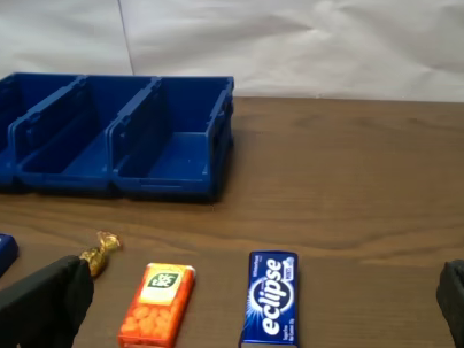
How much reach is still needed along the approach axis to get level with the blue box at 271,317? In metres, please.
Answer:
0.092 m
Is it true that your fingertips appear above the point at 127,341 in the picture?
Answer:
Yes
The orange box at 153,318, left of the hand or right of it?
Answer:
Left
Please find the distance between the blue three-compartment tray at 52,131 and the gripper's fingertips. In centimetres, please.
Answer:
40.0 cm
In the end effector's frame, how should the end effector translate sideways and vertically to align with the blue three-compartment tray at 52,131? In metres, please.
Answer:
0.246 m to the left / 0.111 m down
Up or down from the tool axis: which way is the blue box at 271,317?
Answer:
Down
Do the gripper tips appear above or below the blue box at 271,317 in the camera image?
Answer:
Above
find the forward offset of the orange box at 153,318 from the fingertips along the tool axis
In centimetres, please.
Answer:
9.5 cm
